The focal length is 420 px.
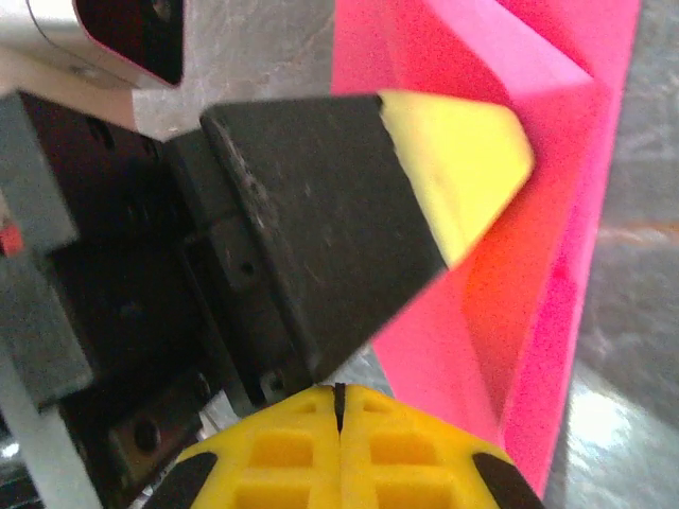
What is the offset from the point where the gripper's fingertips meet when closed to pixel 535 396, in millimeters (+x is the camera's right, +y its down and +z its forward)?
(50, 3, 15)

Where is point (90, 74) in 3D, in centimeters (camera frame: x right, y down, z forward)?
(-6.3, -4.4, 10.3)

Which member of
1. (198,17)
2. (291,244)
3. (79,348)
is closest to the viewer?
(79,348)

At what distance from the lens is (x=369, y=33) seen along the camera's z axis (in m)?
0.134

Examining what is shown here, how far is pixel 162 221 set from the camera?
83 millimetres

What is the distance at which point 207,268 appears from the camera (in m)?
0.089

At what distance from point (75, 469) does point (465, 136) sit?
8.7cm

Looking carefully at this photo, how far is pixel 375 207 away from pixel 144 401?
0.055 metres

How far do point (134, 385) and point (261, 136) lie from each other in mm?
51

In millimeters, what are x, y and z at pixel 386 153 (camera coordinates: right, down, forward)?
(8, -18, 77)

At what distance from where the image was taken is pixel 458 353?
0.124 metres

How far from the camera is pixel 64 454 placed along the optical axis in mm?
61

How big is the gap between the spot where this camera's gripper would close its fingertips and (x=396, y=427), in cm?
2.4

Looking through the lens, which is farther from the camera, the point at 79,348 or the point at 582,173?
the point at 582,173

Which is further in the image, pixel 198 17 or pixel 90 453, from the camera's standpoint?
pixel 198 17

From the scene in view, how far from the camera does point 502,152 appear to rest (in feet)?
0.289

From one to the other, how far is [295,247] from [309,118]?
25 mm

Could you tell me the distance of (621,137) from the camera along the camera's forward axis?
3.44 inches

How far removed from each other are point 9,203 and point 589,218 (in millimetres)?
110

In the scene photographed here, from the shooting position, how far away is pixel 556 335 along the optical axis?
102 mm

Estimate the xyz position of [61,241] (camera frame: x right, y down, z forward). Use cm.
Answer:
(-4.1, -0.1, 6.0)

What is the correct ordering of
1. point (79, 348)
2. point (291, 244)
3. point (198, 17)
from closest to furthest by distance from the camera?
point (79, 348)
point (291, 244)
point (198, 17)

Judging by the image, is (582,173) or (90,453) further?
(582,173)

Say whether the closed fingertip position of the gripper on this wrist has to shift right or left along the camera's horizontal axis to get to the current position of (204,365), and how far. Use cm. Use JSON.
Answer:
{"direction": "left", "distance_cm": 3.1}

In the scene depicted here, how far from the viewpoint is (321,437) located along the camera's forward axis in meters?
0.069

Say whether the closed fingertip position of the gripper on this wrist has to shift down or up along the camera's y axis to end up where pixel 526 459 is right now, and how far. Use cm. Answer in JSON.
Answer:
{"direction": "down", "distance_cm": 2.2}

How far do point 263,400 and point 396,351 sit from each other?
0.064 metres
